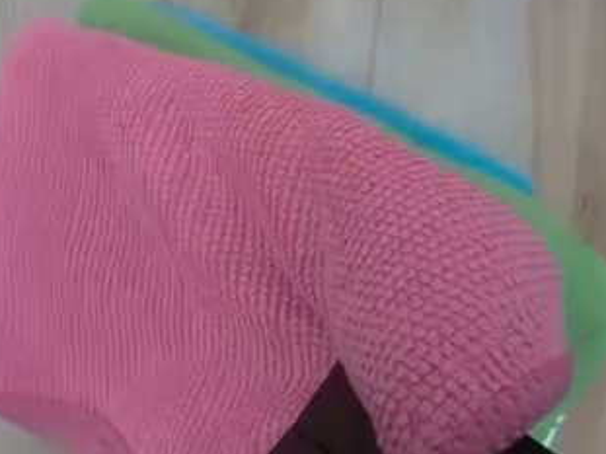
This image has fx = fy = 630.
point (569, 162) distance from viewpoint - 234 millimeters.
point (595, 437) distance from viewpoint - 249 millimeters.
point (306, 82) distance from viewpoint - 223 millimeters.
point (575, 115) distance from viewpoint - 232 millimeters.
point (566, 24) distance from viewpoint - 227 millimeters.
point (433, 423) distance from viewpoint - 75 millimeters.
